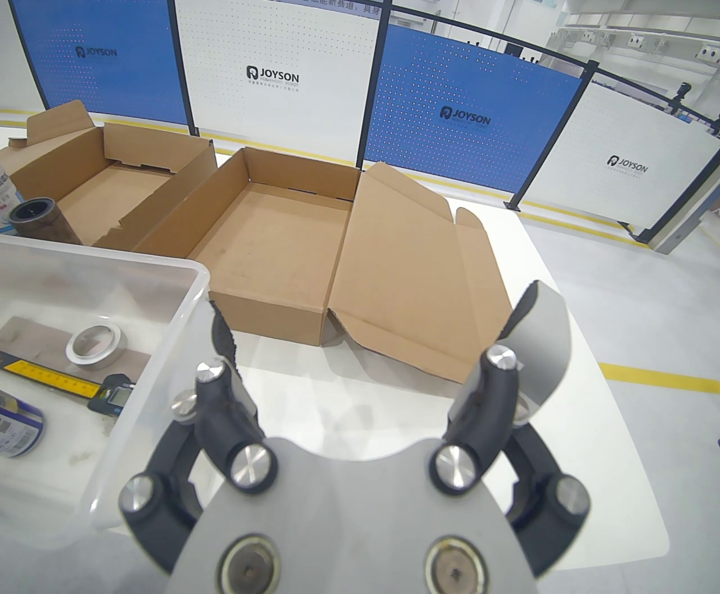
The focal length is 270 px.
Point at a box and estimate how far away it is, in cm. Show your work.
Pixel: (296, 240)
Edges: (169, 214), (506, 292)
Size in the image = sqrt((506 - 169)^2 + (292 - 214)^2) = 346 px
Real size ≈ 48.2 cm
Depth = focal length * real size / size in the image = 270 * 48.2 / 346 = 37.6 cm
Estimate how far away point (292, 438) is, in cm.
24.3
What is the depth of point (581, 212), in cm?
246.8
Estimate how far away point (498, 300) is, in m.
0.40
